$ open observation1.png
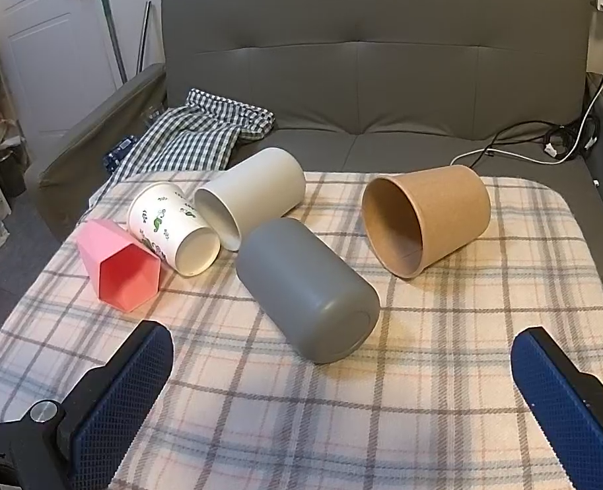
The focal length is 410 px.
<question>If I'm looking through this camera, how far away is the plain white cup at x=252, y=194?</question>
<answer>about 0.38 m</answer>
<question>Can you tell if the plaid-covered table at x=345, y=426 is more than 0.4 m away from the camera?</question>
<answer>nope</answer>
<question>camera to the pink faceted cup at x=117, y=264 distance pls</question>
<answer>about 0.33 m</answer>
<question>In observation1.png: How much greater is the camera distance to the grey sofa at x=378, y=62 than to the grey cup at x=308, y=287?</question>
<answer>about 0.62 m</answer>
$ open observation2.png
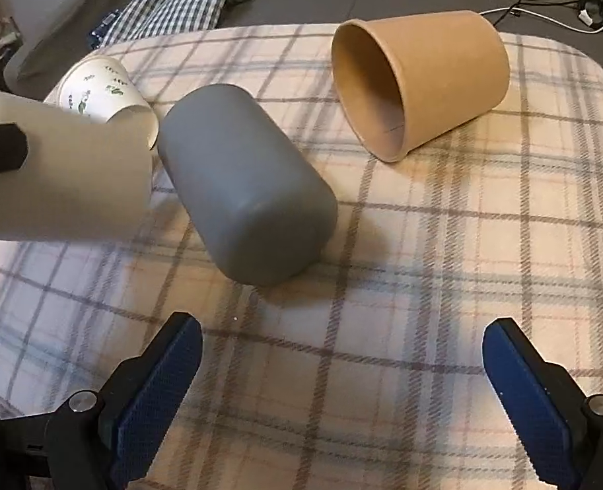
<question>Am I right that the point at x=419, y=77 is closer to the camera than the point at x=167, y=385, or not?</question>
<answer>nope</answer>
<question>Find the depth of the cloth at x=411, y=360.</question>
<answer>about 0.19 m</answer>
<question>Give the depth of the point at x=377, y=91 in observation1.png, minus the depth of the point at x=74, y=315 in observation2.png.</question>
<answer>0.69 m</answer>
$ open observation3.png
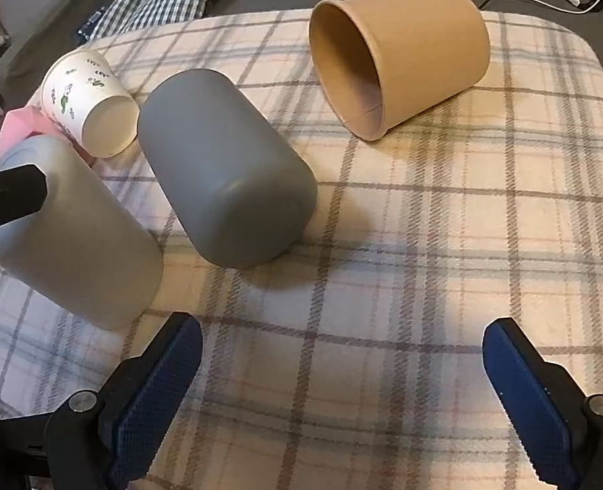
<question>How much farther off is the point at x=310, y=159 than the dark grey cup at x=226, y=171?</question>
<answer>about 0.08 m</answer>
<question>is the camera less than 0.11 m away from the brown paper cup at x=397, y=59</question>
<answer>nope</answer>
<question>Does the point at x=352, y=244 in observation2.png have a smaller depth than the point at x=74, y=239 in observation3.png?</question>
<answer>nope</answer>
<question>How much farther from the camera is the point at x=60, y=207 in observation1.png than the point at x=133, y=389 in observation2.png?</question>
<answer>0.77 m</answer>
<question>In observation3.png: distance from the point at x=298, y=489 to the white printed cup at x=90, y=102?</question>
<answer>about 0.27 m</answer>
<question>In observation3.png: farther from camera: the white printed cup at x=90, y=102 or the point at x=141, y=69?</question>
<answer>the point at x=141, y=69</answer>
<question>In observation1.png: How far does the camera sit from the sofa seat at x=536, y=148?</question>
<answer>about 0.83 m</answer>
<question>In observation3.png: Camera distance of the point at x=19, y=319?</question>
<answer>about 0.24 m</answer>
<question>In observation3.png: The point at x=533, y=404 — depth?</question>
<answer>about 0.07 m</answer>
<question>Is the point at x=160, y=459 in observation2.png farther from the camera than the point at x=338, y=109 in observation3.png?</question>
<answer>nope</answer>
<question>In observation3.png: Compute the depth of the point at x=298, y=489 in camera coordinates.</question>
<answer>about 0.16 m</answer>
